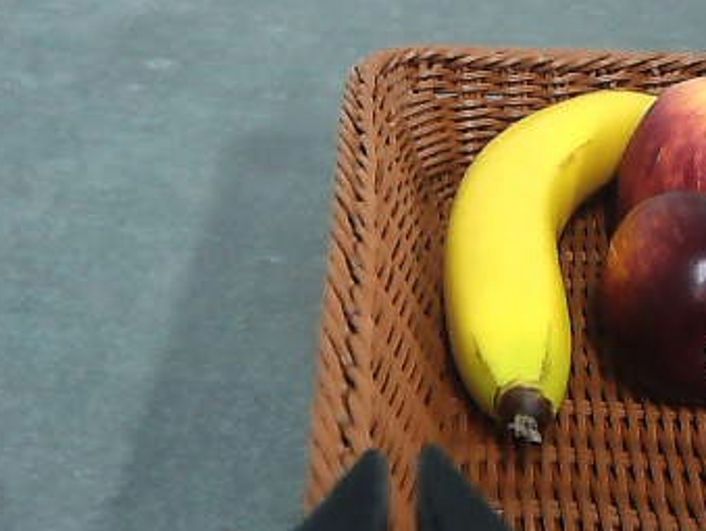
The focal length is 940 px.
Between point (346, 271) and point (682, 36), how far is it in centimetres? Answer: 42.3cm
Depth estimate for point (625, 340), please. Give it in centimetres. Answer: 28.0cm
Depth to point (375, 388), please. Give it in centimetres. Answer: 22.9cm
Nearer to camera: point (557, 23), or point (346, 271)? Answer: Point (346, 271)
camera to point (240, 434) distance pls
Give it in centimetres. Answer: 28.8cm
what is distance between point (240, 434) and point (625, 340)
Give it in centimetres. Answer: 11.9cm
